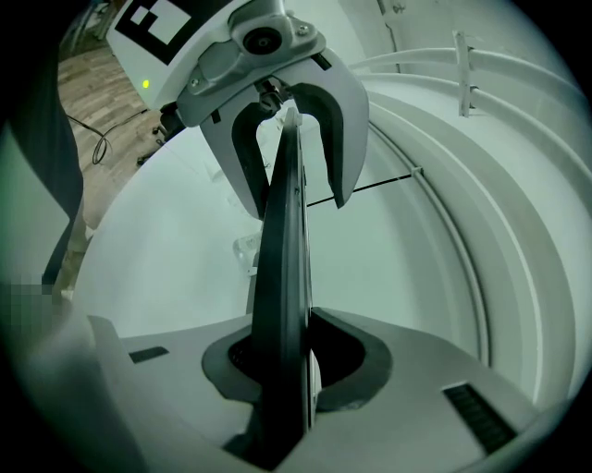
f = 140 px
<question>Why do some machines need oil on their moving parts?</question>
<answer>Oil reduces friction, so the parts move smoothly and wear out more slowly.</answer>
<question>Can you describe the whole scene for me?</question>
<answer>A fisheye view shows a gripper at the bottom and another gripper at the top, with a long, thin dark object running between them. Behind them is a pale surface with white rails on the right, and a wood-look floor with a dark cable is visible on the left.</answer>
<question>Depth-wise, which is further back, the spot at 339,196 or the spot at pixel 283,269?</question>
<answer>The spot at 339,196.</answer>
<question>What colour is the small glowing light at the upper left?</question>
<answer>Yellow-green</answer>
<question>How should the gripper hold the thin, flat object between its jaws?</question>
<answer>Firmly but gently, keeping it steady</answer>
